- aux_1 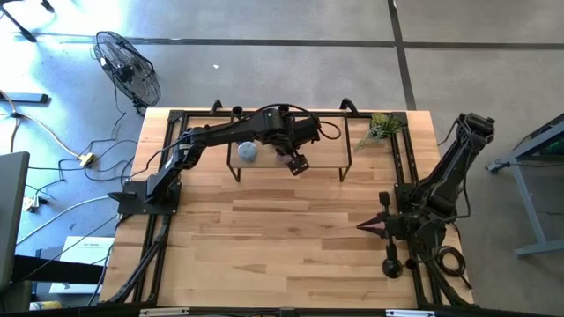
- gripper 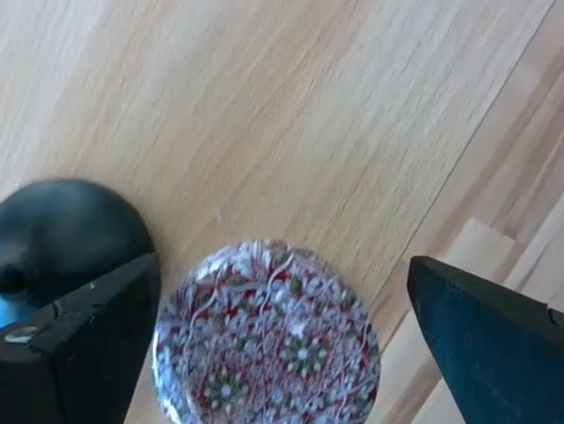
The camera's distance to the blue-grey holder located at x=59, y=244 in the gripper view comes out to 130 mm.
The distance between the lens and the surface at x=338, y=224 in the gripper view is 143 mm.
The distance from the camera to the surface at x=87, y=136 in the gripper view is 142 mm.
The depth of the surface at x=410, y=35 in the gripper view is 138 mm.
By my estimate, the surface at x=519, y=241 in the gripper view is 293 mm from the camera.
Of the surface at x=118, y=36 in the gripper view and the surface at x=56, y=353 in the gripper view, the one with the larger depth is the surface at x=118, y=36 in the gripper view.
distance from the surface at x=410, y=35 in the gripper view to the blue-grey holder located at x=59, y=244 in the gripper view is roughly 140 mm
